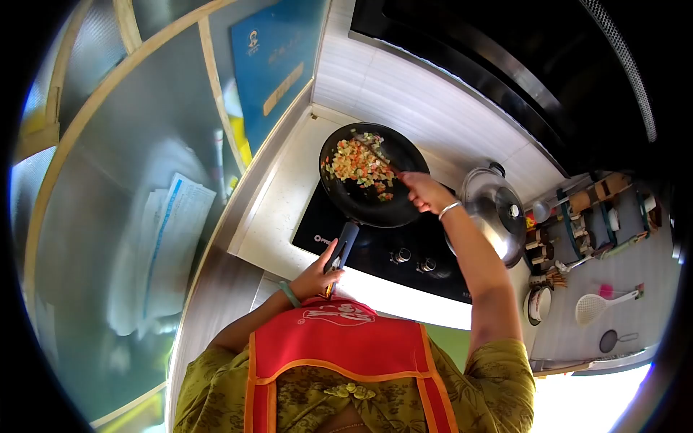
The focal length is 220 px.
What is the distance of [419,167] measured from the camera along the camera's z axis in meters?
0.630

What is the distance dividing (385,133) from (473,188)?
33.5cm

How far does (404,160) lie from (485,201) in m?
0.283

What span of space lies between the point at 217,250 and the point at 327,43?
2.151 feet

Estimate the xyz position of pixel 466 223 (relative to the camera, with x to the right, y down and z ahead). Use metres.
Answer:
(0.217, 0.030, 0.371)

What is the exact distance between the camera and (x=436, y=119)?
0.686 m

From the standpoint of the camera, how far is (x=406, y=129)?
77.9 cm

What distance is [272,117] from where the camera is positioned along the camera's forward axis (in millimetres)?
502

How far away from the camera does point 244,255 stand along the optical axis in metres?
0.585

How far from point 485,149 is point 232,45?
0.853m

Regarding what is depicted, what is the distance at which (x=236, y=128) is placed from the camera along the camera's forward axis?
366 millimetres

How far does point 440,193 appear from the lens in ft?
1.373

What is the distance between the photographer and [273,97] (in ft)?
1.489

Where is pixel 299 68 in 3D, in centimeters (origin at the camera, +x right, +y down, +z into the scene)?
(-13.9, -37.9, 50.8)

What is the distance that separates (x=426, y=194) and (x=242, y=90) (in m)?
0.398

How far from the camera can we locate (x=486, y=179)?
2.162ft

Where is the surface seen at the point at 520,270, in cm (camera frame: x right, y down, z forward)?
(83.2, 30.8, 81.1)
